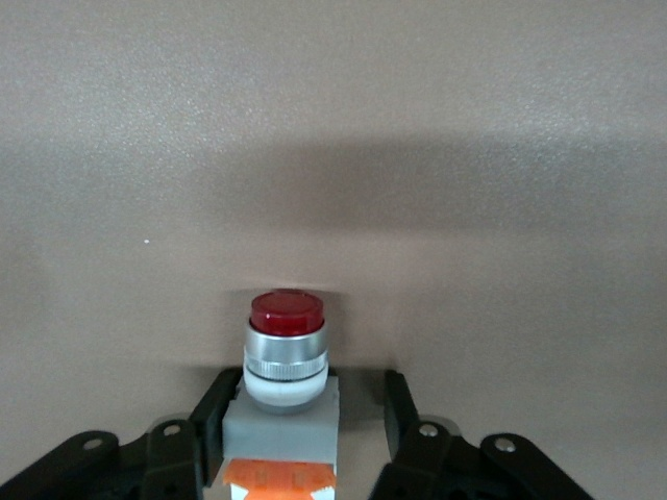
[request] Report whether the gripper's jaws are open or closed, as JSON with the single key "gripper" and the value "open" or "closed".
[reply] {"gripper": "open"}
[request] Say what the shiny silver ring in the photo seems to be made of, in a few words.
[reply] Metal
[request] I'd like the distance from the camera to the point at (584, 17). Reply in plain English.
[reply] By my estimate, the point at (584, 17) is 12.5 cm from the camera.
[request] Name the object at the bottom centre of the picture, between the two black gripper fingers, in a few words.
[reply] A red push button on a pale box
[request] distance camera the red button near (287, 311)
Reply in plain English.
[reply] The distance from the camera to the red button near (287, 311) comes out to 12.6 cm.
